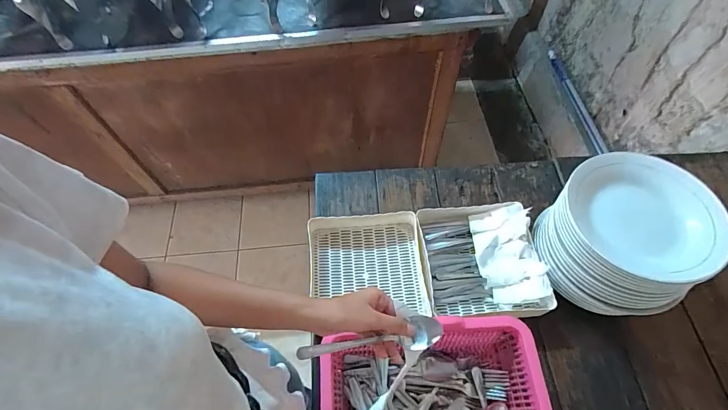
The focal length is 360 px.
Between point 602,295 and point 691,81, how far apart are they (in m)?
0.96

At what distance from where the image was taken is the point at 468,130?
1.75m

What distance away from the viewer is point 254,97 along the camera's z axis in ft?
3.47

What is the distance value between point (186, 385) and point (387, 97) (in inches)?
39.87

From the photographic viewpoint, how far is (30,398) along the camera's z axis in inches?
6.26

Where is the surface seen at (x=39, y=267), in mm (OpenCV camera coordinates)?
(-175, 34, 192)

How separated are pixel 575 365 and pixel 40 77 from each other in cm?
138.7

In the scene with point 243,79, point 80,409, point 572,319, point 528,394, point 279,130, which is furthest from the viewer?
point 279,130

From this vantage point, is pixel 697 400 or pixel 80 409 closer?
pixel 80 409

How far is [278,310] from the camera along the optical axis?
405 mm

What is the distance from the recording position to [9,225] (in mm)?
188

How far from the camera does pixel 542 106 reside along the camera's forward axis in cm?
171.9

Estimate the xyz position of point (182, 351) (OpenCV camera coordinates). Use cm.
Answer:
(-11.5, 9.3, 22.7)

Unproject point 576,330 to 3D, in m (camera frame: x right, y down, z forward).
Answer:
(0.368, 0.218, 0.628)

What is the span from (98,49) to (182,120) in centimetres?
27.2

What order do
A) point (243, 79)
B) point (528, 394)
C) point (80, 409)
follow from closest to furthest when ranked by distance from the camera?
1. point (80, 409)
2. point (528, 394)
3. point (243, 79)

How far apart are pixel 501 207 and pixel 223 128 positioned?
87.9cm

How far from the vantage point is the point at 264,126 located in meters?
1.16

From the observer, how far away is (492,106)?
1.82m

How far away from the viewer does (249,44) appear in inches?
36.20

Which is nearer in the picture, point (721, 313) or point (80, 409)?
point (80, 409)

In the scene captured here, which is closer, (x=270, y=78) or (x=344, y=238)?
(x=344, y=238)
